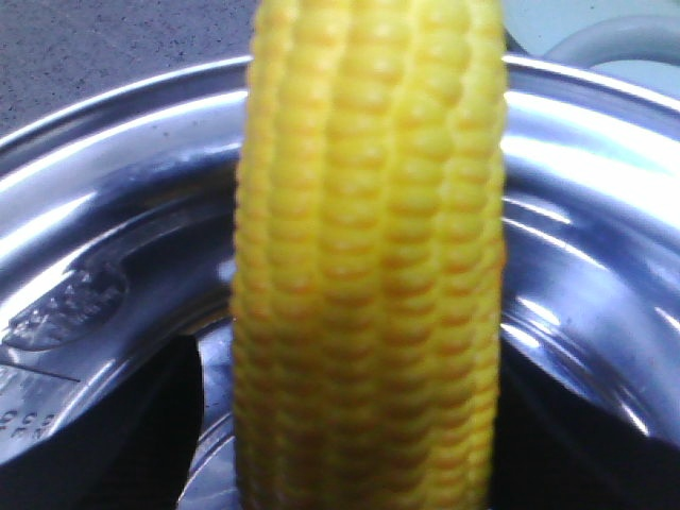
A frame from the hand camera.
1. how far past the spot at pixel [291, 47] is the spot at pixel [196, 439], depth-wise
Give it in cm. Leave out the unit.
4.2
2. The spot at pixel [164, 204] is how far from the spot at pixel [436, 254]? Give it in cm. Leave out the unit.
7.0
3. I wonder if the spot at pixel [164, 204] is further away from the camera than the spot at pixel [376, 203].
yes
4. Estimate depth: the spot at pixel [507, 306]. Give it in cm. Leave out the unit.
14.5
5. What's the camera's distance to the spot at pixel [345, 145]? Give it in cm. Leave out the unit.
7.2
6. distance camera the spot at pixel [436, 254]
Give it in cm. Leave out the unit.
7.6
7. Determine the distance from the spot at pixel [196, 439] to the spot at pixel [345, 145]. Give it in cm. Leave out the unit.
7.8
